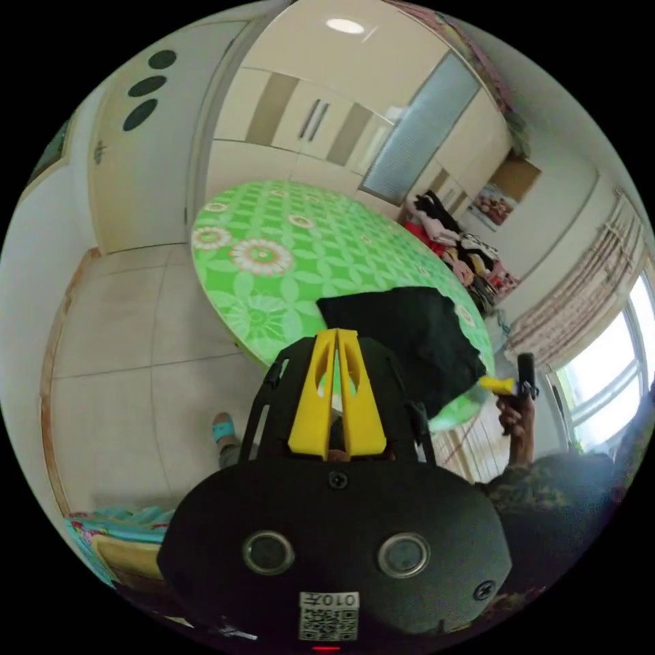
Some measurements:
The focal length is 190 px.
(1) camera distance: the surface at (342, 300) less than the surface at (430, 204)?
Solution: yep
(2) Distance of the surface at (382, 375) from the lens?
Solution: 89 mm
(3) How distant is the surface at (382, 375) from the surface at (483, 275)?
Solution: 2315 mm
